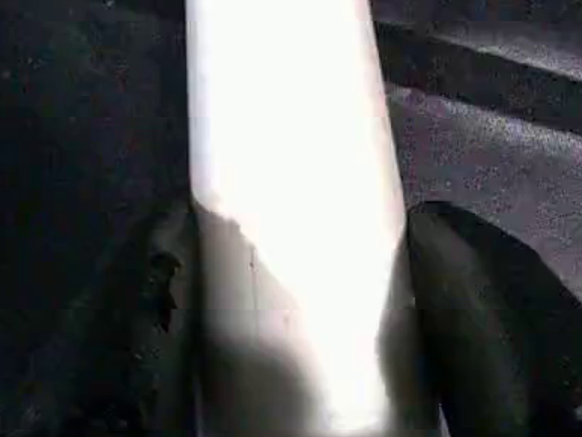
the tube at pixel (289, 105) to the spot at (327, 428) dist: 52 mm
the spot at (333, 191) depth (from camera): 98 mm
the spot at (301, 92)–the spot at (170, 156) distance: 52 mm
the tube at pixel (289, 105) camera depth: 101 mm
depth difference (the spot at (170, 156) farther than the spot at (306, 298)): 50 mm
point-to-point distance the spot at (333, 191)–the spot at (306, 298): 18 mm
